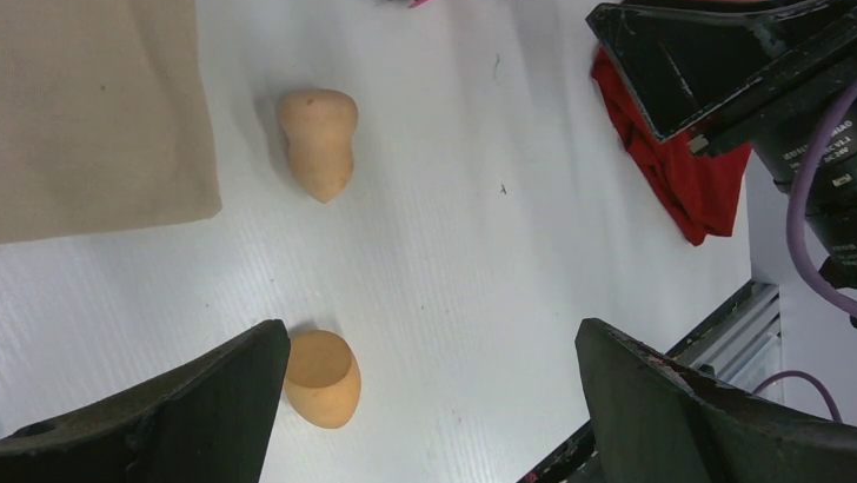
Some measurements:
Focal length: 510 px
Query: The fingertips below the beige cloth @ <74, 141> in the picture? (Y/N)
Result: Y.
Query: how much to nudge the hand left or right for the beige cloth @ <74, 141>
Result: Lining my fingers up with the beige cloth @ <74, 141> takes a sideways move of 5 in to the left.
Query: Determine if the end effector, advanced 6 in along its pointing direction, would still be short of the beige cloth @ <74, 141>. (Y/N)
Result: N
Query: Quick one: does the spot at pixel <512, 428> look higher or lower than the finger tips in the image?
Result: In the image, the spot at pixel <512, 428> appears lower than the finger tips.
